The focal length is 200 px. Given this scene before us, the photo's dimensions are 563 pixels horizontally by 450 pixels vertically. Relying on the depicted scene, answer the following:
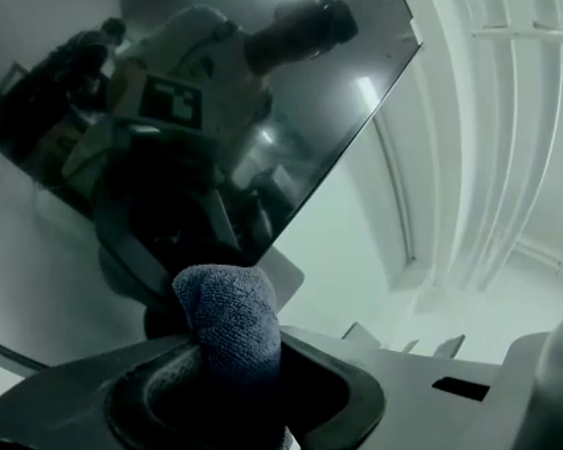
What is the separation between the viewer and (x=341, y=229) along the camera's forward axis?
906 mm

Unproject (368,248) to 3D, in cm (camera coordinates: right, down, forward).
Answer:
(50.6, 13.0, 115.0)

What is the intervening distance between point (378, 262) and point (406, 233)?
1.254 feet

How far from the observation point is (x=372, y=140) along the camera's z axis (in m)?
0.882

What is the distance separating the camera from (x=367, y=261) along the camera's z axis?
47.09 inches

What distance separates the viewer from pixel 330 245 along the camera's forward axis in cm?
89.1

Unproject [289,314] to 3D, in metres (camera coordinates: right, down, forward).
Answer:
(0.046, 0.405, 0.875)

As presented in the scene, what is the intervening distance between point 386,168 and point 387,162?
3.6 cm

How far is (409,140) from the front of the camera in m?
0.871

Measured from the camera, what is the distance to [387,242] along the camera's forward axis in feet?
4.297

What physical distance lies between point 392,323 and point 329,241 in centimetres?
131.0

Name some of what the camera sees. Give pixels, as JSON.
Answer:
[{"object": "monitor", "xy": [244, 52]}, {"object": "dark blue cloth", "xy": [229, 309]}]

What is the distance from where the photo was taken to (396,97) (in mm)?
726

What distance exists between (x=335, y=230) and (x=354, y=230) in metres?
0.156

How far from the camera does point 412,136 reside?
0.843 m
